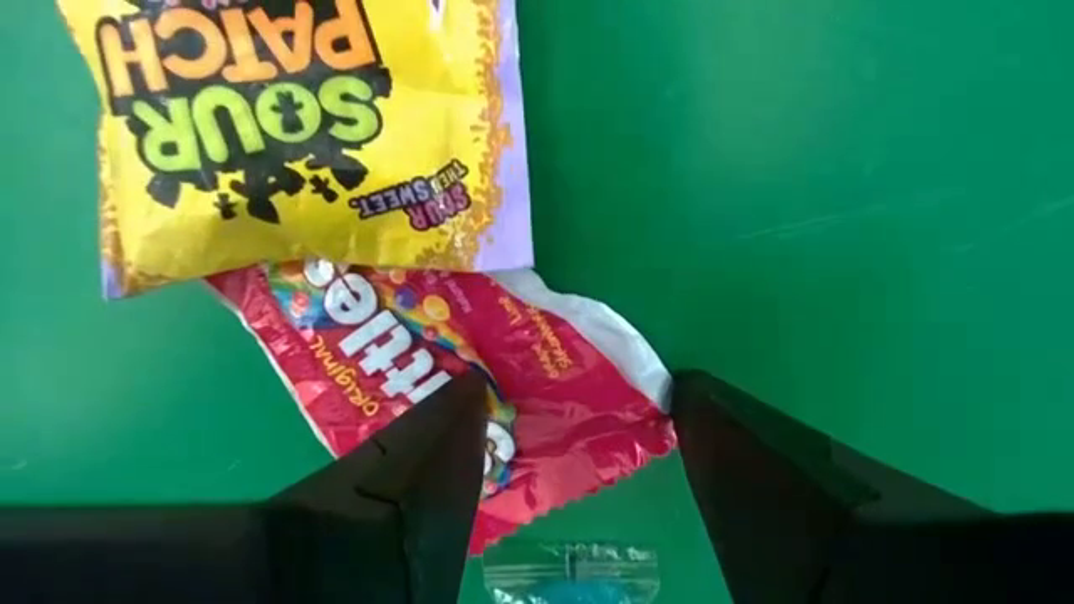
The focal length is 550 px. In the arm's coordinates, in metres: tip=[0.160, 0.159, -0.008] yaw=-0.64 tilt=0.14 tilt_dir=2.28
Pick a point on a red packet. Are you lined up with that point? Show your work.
Red packet: at (438, 359)
Going straight down, the gripper lands at: (589, 391)
Gap right in the image ≈ -0.026 m
Gap up in the image ≈ 0.010 m
Image right, in the arm's axes = (cos(yaw), sin(yaw)) = (cos(-0.64), sin(-0.64)) = (0.802, -0.597)
Image up, in the arm's axes = (-sin(yaw), cos(yaw)) = (0.597, 0.802)
Move = gap right × image right + gap up × image up = -0.026 × (0.802, -0.597) + 0.010 × (0.597, 0.802) = (-0.015, 0.024) m
New position = tip + move = (0.160, 0.159) + (-0.015, 0.024) = (0.145, 0.183) m
Length of the move = √((-0.015)² + 0.024²) = 0.028 m
Lined up (within 0.02 m)? 0.028 ≥ 0.02, so no
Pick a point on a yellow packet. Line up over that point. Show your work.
Yellow packet: at (304, 118)
Going straight down, the gripper lands at: (589, 391)
Gap right in the image ≈ -0.041 m
Gap up in the image ≈ 0.052 m
Image right, in the arm's axes = (cos(yaw), sin(yaw)) = (cos(-0.64), sin(-0.64)) = (0.802, -0.597)
Image up, in the arm's axes = (-sin(yaw), cos(yaw)) = (0.597, 0.802)
Move = gap right × image right + gap up × image up = -0.041 × (0.802, -0.597) + 0.052 × (0.597, 0.802) = (-0.002, 0.066) m
New position = tip + move = (0.160, 0.159) + (-0.002, 0.066) = (0.158, 0.225) m
Length of the move = √((-0.002)² + 0.066²) = 0.066 m
Lined up to begin with (within 0.02 m)? 0.066 ≥ 0.02, so no
